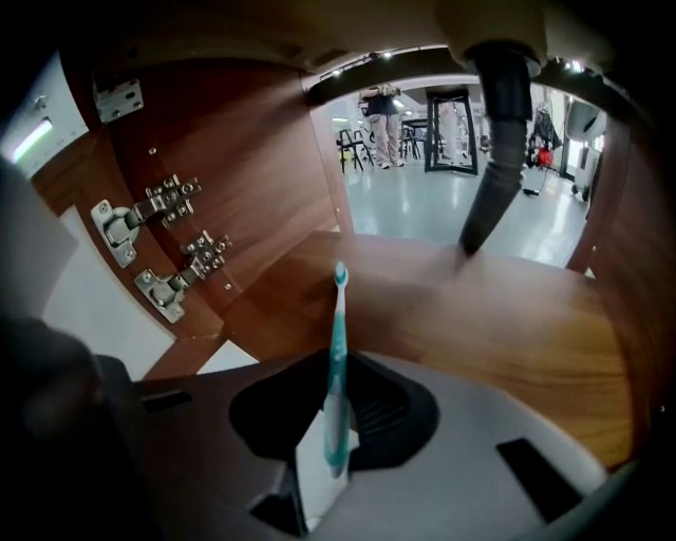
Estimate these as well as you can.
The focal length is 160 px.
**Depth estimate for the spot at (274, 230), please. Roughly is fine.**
Its depth is about 23 cm.

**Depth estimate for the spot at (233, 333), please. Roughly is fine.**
Its depth is about 17 cm.

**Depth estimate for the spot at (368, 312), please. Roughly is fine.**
Its depth is about 15 cm.

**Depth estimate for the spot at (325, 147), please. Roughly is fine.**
Its depth is about 28 cm.

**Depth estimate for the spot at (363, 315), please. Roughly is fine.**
Its depth is about 15 cm.

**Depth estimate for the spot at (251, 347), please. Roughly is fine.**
Its depth is about 15 cm.

